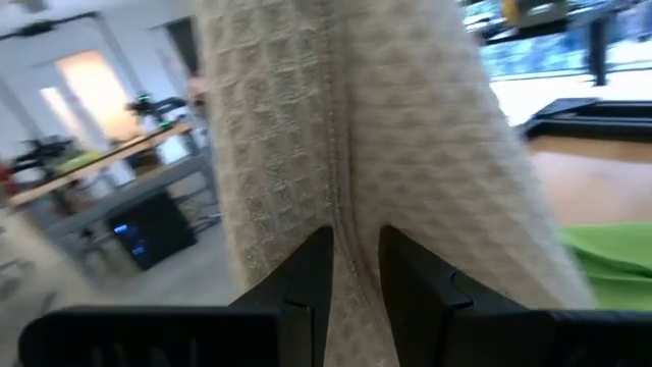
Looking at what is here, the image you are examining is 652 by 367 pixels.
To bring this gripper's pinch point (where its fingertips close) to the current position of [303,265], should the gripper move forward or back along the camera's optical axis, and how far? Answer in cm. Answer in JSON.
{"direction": "back", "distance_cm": 3.5}

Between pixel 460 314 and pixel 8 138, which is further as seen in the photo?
pixel 8 138

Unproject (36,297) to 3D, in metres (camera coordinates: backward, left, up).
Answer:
(-2.780, 2.492, -0.944)

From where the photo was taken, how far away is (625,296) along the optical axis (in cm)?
20.8

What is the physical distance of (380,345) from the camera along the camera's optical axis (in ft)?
0.377

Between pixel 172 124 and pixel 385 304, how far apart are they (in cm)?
307.3

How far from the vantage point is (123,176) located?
107.95 inches

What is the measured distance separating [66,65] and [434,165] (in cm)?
355.0

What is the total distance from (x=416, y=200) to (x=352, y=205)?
2.0cm

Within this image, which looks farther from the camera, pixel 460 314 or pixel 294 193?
pixel 294 193

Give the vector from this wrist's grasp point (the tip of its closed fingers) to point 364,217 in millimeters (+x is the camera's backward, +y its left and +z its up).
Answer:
(2, -1, 9)

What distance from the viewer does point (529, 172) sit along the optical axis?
4.03 inches

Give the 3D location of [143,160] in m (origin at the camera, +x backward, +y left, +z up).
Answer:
(-2.825, 1.600, 0.222)

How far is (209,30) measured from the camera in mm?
93

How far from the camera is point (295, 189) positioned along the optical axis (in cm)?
10.3

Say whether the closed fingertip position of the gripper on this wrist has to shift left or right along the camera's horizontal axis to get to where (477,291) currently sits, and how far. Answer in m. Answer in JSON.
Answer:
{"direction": "right", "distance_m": 0.019}

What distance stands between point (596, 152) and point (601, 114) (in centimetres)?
8.9

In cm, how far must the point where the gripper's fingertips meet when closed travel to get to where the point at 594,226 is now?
24.6

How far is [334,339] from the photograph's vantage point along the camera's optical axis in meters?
0.112

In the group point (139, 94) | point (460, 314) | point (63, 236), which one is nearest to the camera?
point (460, 314)

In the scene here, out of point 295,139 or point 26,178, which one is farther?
point 26,178

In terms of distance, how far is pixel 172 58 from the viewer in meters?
3.015

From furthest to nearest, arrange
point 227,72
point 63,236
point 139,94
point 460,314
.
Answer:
point 139,94, point 63,236, point 227,72, point 460,314

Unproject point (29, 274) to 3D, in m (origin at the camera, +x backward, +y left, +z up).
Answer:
(-3.301, 3.032, -0.894)

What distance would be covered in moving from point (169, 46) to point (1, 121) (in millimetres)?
1431

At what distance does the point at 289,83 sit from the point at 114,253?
3.340m

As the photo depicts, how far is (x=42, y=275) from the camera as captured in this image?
3.167 meters
